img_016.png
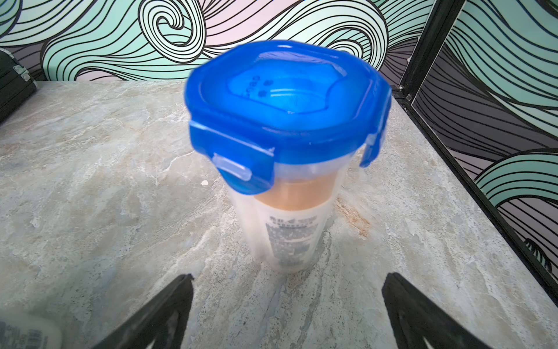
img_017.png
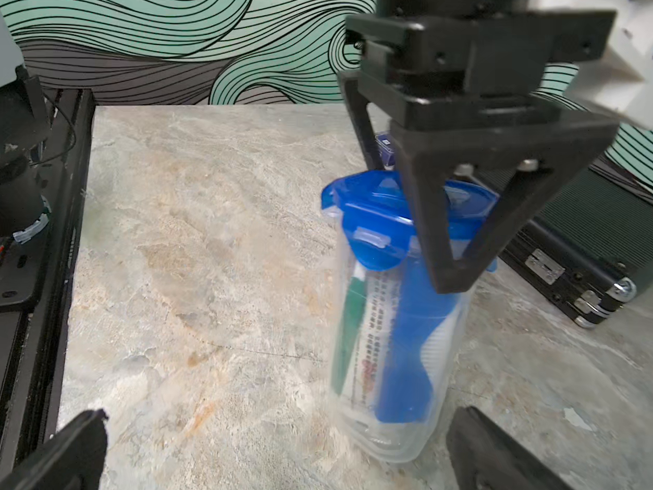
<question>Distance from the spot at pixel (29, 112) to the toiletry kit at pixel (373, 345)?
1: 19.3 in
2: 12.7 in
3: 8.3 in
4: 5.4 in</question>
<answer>2</answer>
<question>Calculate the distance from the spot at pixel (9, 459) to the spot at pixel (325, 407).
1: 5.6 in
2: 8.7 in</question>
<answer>2</answer>
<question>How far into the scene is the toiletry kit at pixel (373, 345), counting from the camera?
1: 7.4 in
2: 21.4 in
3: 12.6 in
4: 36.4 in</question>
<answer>1</answer>
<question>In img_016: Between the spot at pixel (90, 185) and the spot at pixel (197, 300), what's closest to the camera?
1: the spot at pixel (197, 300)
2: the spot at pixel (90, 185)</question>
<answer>1</answer>
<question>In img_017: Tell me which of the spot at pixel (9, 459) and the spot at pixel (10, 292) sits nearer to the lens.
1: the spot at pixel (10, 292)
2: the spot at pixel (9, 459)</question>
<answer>2</answer>
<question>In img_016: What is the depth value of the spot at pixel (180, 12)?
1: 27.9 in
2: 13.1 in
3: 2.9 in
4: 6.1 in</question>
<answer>2</answer>
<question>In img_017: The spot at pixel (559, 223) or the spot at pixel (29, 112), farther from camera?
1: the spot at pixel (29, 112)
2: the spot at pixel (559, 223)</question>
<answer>2</answer>
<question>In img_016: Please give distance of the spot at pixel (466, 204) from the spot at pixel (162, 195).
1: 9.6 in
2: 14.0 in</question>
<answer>2</answer>
